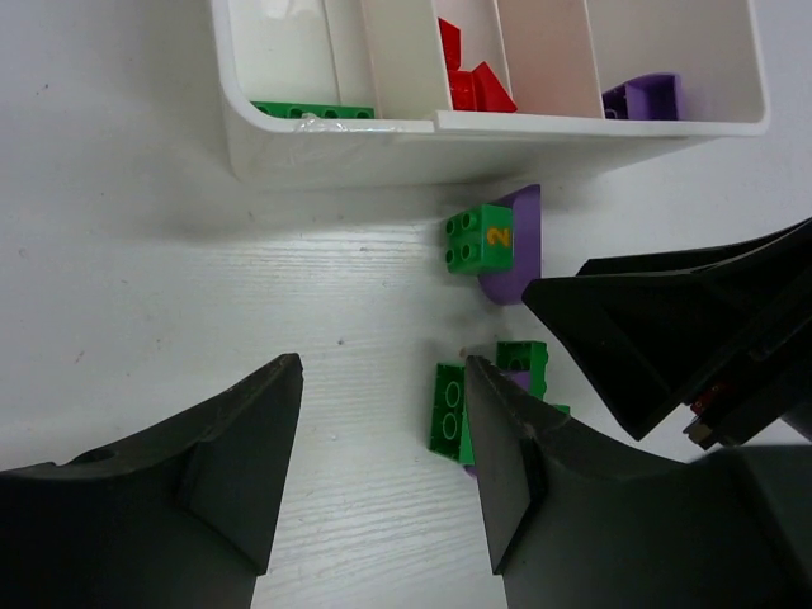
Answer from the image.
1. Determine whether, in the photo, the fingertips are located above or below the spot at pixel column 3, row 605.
above
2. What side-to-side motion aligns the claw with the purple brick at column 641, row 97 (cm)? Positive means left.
-13.4
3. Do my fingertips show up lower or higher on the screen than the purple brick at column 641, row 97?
lower
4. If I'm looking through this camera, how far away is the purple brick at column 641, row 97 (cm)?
27.0
